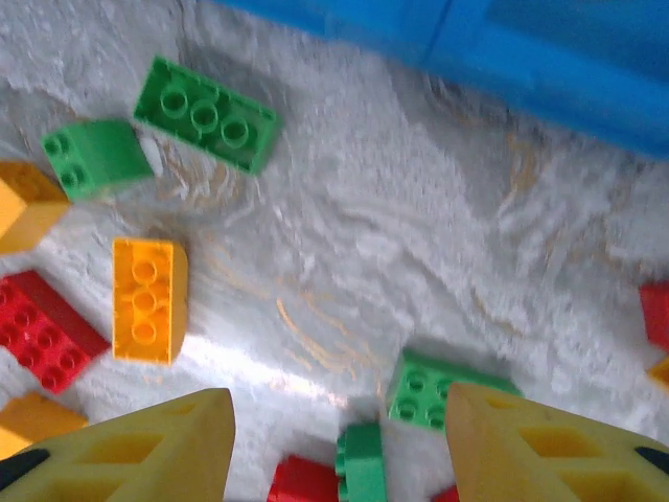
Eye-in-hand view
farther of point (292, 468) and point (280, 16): point (292, 468)
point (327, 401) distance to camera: 23.1 centimeters
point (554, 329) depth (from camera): 21.7 centimeters
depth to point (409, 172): 21.0 centimeters
